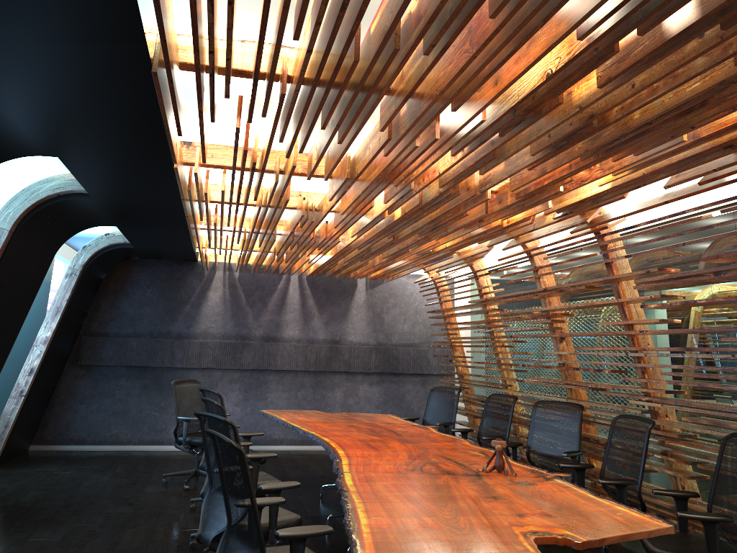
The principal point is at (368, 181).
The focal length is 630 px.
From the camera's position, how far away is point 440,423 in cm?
795

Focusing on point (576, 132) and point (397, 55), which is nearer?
point (397, 55)

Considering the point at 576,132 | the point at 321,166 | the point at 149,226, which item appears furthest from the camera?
the point at 149,226

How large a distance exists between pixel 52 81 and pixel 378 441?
448 cm

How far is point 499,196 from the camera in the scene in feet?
18.6

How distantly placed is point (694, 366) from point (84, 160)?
4928 millimetres

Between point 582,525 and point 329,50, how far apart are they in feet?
9.07

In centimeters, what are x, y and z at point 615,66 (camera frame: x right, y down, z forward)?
(112, -53, 288)

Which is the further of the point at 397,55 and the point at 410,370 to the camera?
the point at 410,370

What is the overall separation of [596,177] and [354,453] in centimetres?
305

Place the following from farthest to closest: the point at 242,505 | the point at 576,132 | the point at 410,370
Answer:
the point at 410,370 → the point at 576,132 → the point at 242,505

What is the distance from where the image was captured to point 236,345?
35.5 feet

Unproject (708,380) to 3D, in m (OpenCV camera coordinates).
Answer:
(3.24, 1.89, 6.00)

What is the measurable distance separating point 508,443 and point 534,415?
45 cm

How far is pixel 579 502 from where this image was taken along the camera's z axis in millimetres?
3822

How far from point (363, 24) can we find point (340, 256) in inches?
215

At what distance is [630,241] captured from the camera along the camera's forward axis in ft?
24.2

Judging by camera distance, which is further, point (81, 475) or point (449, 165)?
point (81, 475)

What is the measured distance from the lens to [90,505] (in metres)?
6.61

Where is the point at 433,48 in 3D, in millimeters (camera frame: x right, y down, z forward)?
(275, -563, 2669)

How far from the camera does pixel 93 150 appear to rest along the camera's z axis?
468 cm

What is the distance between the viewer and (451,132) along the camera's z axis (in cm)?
374

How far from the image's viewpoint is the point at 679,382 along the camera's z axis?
193 inches
